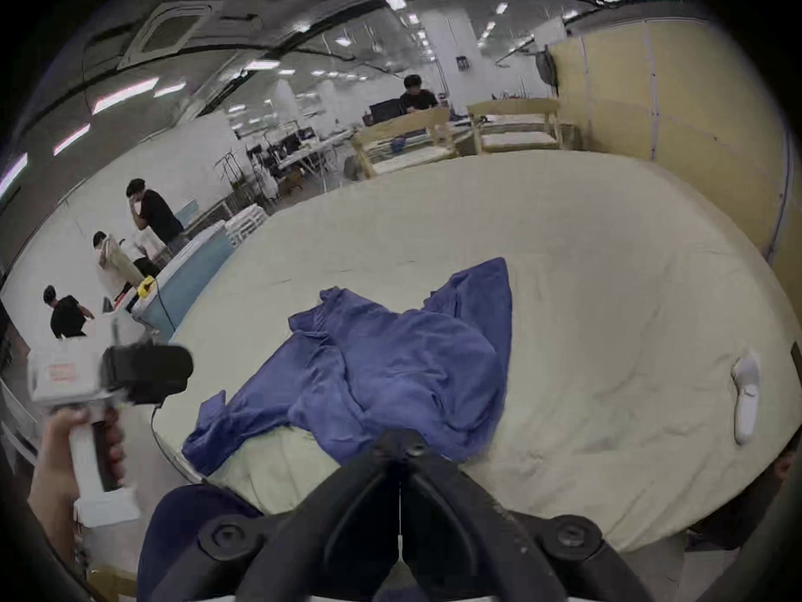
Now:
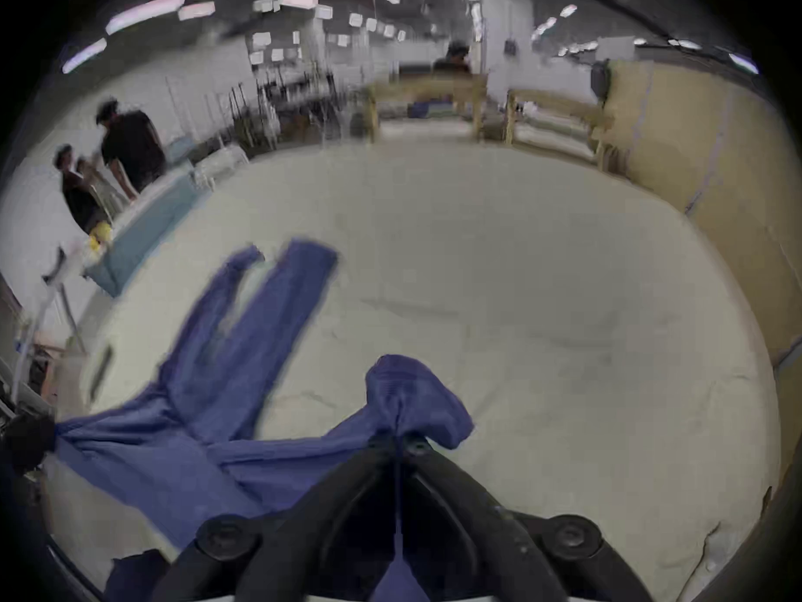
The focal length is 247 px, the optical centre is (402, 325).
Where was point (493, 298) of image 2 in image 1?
[482, 252]
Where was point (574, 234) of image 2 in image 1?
[539, 202]
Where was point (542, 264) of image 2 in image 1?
[515, 226]
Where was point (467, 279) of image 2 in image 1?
[462, 247]
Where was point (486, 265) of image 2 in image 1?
[474, 236]
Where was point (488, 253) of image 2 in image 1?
[474, 229]
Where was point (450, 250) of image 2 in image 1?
[447, 233]
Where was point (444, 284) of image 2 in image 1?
[446, 253]
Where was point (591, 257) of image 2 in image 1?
[554, 213]
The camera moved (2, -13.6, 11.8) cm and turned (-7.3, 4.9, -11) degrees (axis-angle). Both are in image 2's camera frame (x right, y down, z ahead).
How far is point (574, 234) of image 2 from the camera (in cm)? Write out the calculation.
Same point in image 1: (539, 202)
Lens distortion: too large to triangulate
Estimated depth ≈ 42.9 cm
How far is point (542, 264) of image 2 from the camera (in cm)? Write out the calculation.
Same point in image 1: (515, 226)
Lens distortion: too large to triangulate
Estimated depth ≈ 37.5 cm
